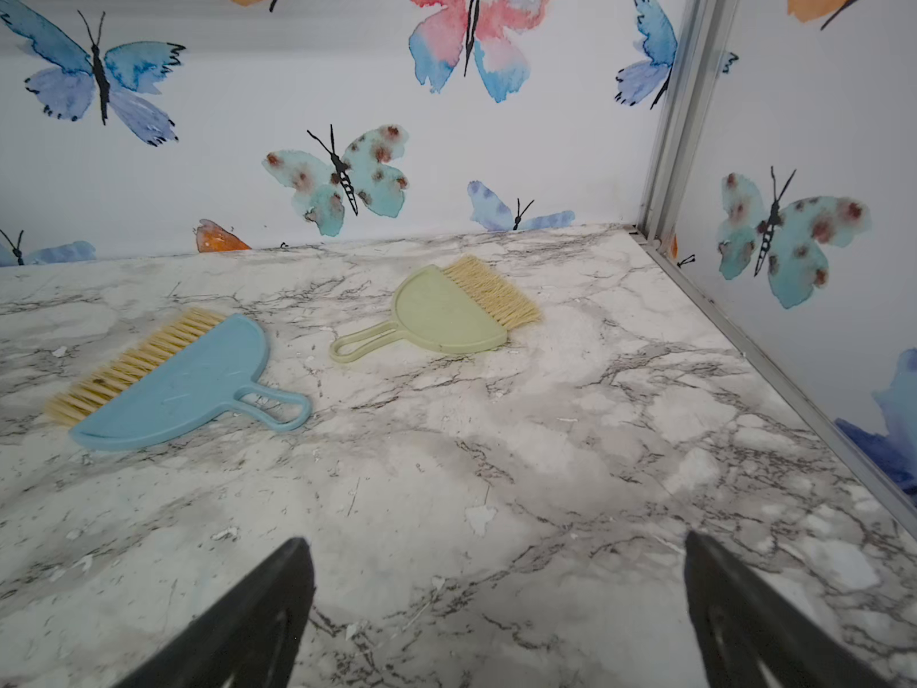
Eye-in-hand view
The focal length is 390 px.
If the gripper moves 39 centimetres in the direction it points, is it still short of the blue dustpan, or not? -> no
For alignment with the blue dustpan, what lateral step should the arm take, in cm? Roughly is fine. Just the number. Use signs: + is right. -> -20
